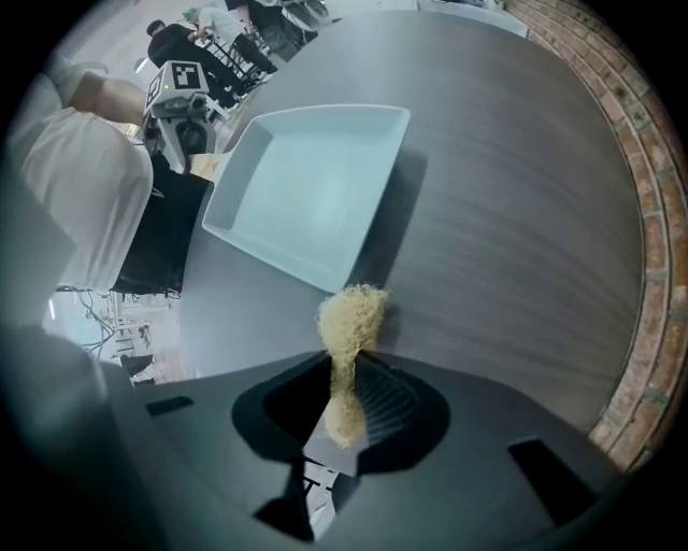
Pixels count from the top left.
So how far is point [218, 329] from point [315, 246]? Report lengths in centimeters.
19 cm.
Camera distance of point [275, 379]? Report lengths in centimeters.
6 cm.
Which object, point [424, 280] or the pan at [305, 189], has more distance to the camera?
The pan at [305, 189].
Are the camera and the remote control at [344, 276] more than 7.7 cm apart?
Remote control not visible.
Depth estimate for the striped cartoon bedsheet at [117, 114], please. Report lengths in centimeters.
Striped cartoon bedsheet not visible.
